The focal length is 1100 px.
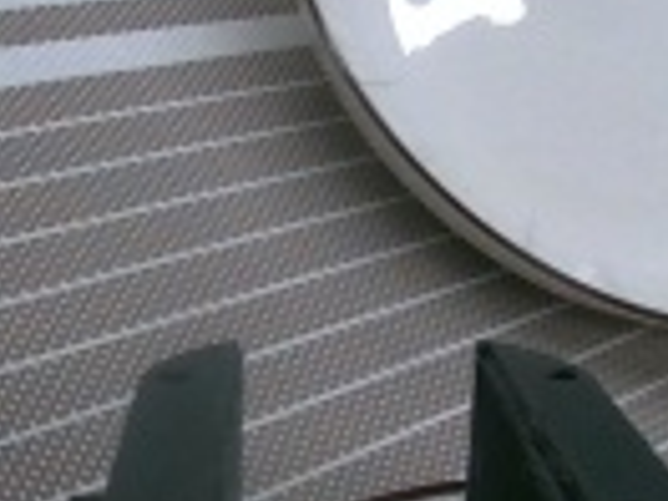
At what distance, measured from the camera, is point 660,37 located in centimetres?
30.5

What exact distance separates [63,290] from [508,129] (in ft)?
0.407

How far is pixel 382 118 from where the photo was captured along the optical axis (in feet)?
0.766

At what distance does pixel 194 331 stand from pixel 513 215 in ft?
0.282

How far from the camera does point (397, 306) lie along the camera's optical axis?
22.9cm

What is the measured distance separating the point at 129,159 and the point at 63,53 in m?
0.032

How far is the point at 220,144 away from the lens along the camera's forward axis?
240mm

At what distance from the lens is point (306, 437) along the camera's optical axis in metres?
0.197

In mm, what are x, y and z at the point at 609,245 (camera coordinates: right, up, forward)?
(63, 1, 261)

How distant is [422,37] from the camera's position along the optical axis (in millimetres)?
277

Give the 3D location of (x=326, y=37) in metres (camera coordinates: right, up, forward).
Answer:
(-0.002, 0.044, 0.238)

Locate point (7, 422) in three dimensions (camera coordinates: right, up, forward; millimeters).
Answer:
(-53, -28, 174)

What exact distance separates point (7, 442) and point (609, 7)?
0.670 feet

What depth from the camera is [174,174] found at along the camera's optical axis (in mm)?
228

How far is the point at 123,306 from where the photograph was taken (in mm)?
200

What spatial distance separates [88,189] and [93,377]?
1.75 inches

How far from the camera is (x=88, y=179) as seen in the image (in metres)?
0.217
